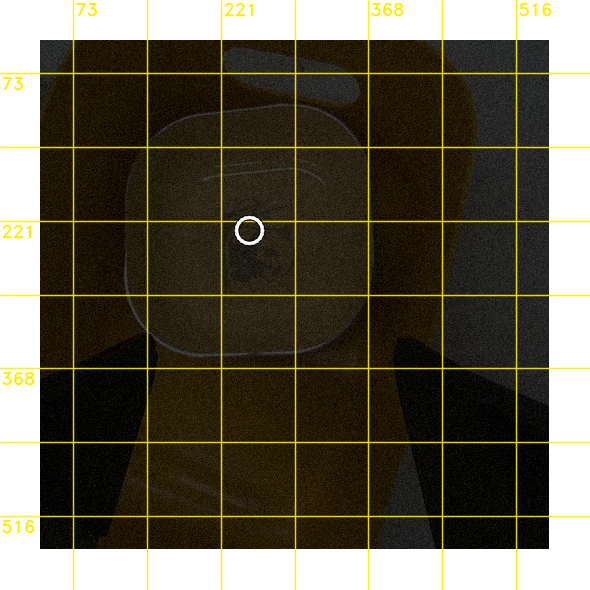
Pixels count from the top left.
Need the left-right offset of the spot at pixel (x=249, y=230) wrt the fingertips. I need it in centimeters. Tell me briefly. 2.0 cm left to line up with the spot at pixel (x=249, y=230).
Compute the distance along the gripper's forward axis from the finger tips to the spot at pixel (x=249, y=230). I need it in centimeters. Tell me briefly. Close to 11.6 cm.
